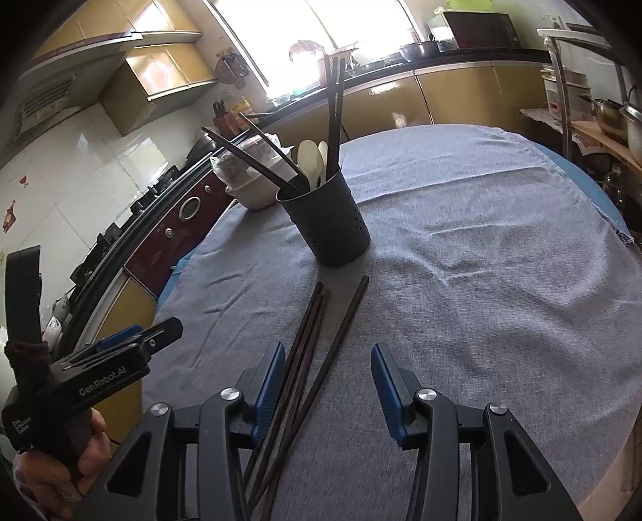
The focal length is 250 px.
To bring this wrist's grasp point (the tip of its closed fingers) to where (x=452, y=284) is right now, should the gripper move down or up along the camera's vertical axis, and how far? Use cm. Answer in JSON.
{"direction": "up", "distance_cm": 3.5}

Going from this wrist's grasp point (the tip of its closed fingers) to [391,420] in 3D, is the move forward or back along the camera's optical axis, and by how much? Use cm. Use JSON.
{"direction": "back", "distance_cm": 5.1}

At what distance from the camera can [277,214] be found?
19.16 inches

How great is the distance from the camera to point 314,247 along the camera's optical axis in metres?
0.28

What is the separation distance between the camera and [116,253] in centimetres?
42.9

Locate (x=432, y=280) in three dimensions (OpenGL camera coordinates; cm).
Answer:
(10.2, 0.2, -22.0)

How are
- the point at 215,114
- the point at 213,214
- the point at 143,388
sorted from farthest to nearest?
1. the point at 215,114
2. the point at 213,214
3. the point at 143,388

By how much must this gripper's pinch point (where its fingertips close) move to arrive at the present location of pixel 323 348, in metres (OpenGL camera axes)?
(-0.002, -0.026, -0.100)

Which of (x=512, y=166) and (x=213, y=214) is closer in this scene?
(x=512, y=166)

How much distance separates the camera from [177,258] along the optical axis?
0.60 m

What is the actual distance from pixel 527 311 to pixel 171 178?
1.17 metres

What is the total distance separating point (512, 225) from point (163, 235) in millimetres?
748

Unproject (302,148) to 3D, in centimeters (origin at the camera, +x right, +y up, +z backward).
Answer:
(-2.5, 15.0, -24.5)

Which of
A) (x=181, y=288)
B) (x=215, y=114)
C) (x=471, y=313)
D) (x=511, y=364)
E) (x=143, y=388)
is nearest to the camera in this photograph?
(x=511, y=364)

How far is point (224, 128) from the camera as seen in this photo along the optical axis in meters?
1.38

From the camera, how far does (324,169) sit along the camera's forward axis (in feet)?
0.85

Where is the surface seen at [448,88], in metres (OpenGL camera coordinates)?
(0.568, 0.893, -0.757)

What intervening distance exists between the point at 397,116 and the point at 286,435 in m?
1.23

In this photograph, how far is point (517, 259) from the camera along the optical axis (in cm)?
18.6

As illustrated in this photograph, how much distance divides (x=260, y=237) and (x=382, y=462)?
1.347ft

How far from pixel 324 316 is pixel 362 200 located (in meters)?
0.21

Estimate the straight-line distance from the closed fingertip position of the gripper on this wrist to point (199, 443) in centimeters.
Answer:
8.6

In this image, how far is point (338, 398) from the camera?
188 mm

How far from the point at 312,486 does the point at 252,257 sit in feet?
1.17

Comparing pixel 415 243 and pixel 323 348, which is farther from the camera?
pixel 415 243

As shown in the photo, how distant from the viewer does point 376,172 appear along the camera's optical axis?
1.387ft

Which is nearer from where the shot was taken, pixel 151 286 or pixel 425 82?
pixel 151 286
